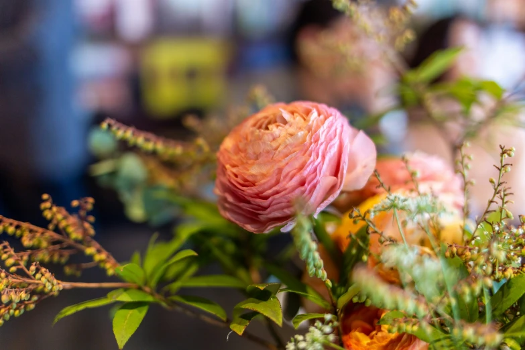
The small green leaflet at (214, 281) appears at a camera distance of 12.4 inches.
Looking through the camera, the orange rose at (393, 230) is about 11.4 inches away.
In camera coordinates, the cluster of tiny buds at (155, 142) has a depth of 14.0 inches.
Measured from the camera, the pink ranunculus flower at (289, 164) is 10.7 inches away.
The z-distance from the camera to the spot at (425, 173) is 12.6 inches.
